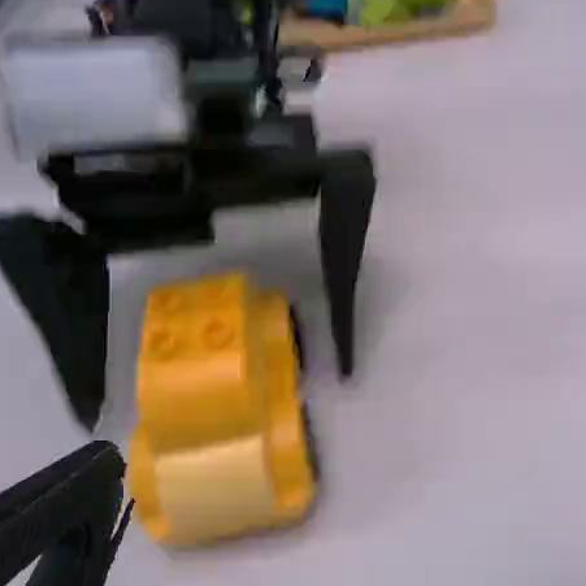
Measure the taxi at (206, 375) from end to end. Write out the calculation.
Real size ≈ 8.6 cm
Edges: (191, 280), (232, 537)
Apparent size = √((232 − 191)² + (537 − 280)²) = 260 px
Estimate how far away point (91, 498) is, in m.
0.09
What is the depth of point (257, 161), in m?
0.19
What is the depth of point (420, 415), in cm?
19.9
